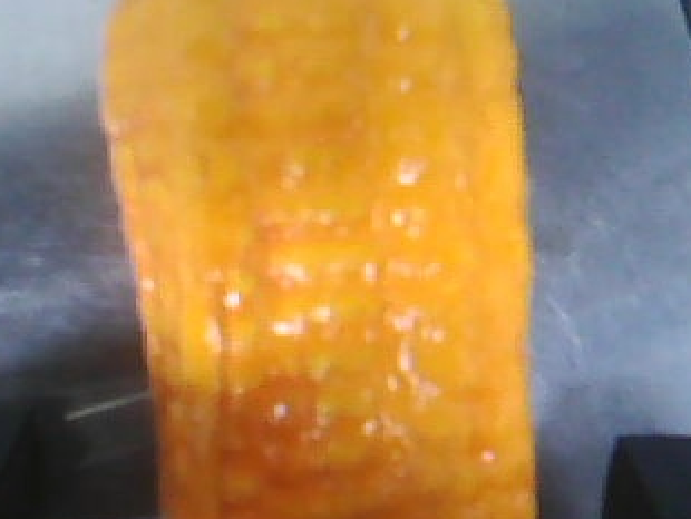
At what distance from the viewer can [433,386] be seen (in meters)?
0.097

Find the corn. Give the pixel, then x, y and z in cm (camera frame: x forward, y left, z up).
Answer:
[335,390], at (9.5, 0.1, -1.1)

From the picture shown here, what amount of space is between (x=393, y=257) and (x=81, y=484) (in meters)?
0.057

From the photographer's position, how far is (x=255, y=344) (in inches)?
3.75

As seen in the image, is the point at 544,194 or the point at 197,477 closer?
the point at 197,477

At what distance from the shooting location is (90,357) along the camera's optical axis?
13.2 centimetres

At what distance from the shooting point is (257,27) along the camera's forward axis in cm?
9.7

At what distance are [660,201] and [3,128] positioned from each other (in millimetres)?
84

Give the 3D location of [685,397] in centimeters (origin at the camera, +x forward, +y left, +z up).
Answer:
(14.0, -4.3, -1.7)

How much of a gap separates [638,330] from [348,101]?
0.061m

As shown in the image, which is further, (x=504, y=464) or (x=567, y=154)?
(x=567, y=154)

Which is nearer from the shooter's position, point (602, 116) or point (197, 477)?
point (197, 477)

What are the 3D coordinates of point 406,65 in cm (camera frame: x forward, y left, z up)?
(9.8, -0.5, 1.7)

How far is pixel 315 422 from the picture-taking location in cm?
9.5

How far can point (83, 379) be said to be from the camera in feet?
0.432

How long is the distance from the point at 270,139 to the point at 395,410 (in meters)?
0.026

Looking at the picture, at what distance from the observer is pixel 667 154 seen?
14.2 centimetres

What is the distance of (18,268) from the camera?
0.132 metres
